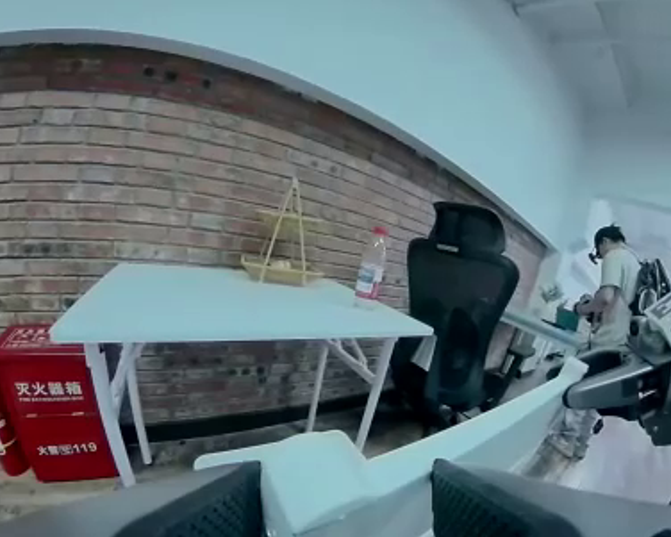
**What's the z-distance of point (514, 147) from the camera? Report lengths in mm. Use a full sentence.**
Point (514, 147) appears at a camera distance of 1519 millimeters.

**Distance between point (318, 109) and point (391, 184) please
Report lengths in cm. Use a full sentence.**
The distance separating point (318, 109) and point (391, 184) is roughly 46 centimeters.

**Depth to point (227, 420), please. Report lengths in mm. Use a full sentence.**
The camera is separated from point (227, 420) by 1025 millimeters.

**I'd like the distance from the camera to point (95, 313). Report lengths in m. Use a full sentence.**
Point (95, 313) is at a depth of 0.37 meters.

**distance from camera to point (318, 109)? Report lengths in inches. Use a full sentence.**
The range from the camera to point (318, 109) is 40 inches.

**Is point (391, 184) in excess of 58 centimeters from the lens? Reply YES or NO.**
YES.

